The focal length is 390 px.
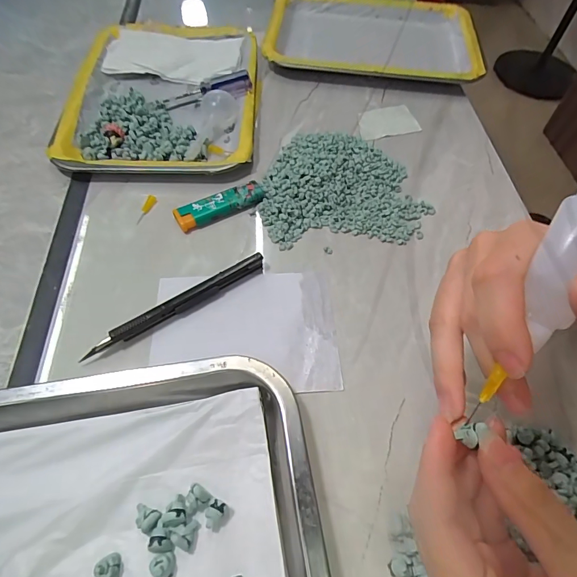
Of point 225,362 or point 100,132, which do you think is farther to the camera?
point 100,132

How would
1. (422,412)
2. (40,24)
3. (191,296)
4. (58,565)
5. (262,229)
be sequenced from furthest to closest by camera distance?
(40,24) > (262,229) > (191,296) > (422,412) > (58,565)

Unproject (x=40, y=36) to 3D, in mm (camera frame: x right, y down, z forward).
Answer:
(-335, -341, 526)

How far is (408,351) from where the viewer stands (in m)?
0.282

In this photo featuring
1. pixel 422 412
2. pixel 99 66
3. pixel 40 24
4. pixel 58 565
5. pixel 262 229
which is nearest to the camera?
pixel 58 565

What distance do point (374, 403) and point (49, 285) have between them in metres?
0.263

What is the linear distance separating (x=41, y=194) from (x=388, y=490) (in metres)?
0.374

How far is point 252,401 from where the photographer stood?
246 mm

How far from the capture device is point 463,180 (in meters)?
0.383

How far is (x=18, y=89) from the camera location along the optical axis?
1.523 ft

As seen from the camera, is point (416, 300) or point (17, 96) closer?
point (416, 300)

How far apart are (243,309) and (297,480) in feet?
0.422

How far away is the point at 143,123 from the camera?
0.407 metres

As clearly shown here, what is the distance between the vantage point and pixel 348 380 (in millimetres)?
269

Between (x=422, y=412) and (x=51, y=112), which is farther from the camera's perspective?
(x=51, y=112)

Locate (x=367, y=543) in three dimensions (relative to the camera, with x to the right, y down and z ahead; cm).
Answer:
(4.4, 14.3, 21.9)

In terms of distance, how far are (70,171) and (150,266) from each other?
0.444 feet

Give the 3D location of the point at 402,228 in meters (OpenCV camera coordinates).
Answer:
(0.101, -0.053, 0.343)

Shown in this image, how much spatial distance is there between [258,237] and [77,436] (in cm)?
19.8

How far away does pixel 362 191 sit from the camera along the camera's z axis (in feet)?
1.184

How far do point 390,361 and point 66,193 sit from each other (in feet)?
1.060

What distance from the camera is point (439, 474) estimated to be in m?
0.154

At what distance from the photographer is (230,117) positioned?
41.2 cm
